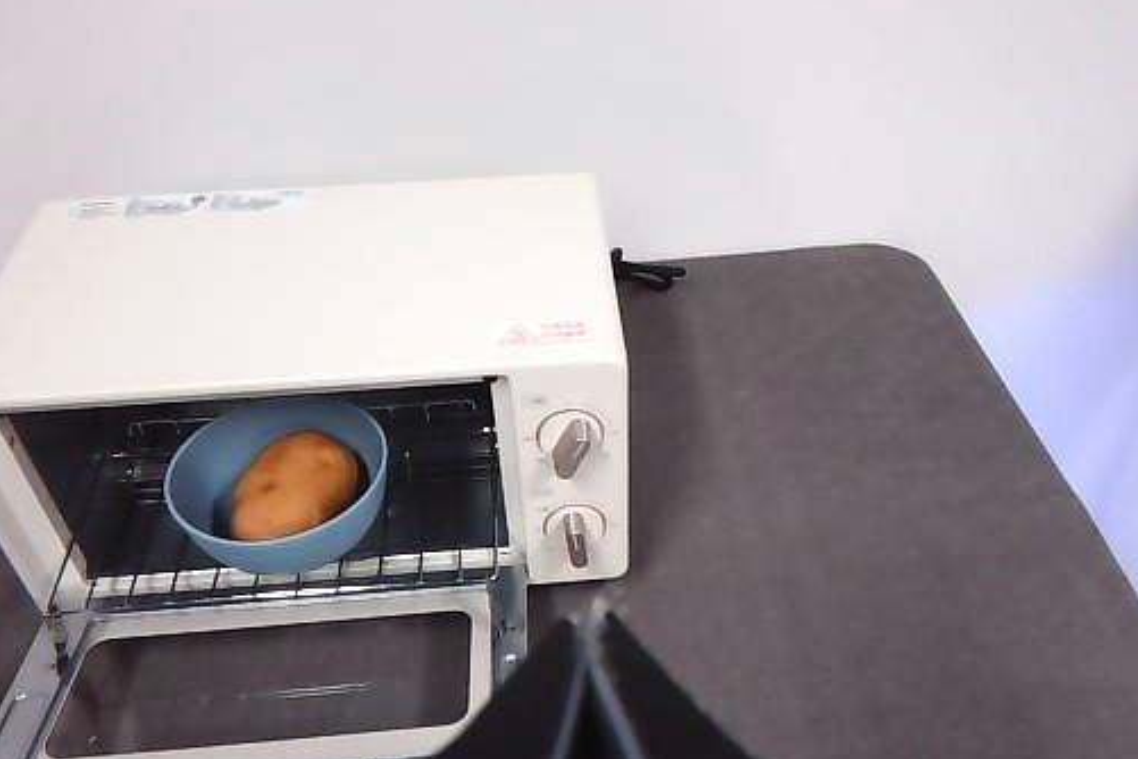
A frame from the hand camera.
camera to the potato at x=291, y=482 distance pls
55.7 centimeters, roughly.
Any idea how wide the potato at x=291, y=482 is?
7.3 centimeters
